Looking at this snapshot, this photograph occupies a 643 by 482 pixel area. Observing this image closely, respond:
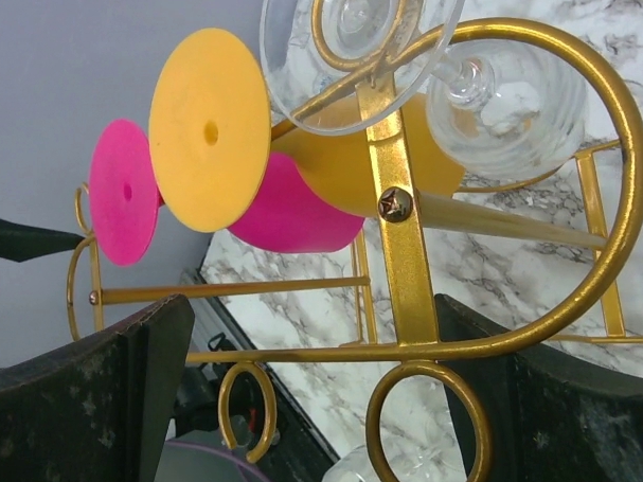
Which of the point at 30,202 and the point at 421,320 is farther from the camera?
the point at 30,202

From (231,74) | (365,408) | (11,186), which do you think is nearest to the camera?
(231,74)

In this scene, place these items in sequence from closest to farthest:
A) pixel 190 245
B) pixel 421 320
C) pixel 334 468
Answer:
1. pixel 421 320
2. pixel 334 468
3. pixel 190 245

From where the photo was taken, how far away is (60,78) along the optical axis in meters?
0.551

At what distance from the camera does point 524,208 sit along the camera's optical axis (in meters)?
0.402

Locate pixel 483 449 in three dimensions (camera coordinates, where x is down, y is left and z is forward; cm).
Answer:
(4.8, -3.7, 9.4)

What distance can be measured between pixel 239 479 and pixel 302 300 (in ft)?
1.128

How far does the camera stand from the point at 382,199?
11.8 centimetres

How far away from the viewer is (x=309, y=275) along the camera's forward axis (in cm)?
60.2

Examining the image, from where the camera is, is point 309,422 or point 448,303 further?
point 309,422

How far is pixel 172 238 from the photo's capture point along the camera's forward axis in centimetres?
79.3

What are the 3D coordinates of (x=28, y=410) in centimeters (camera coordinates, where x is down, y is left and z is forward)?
(2.8, 4.8, 6.7)

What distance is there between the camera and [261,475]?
2.124 ft

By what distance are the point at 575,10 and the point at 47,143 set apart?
65.5 cm

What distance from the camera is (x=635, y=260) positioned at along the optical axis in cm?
34.0

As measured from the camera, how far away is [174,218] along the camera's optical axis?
772 mm

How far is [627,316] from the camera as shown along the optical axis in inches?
13.42

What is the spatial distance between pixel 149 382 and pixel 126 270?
0.728 metres

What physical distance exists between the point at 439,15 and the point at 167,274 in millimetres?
820

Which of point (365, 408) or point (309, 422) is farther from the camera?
point (309, 422)

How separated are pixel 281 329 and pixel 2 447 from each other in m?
0.586

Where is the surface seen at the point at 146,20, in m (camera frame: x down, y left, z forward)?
(-0.306, 0.243, 0.578)
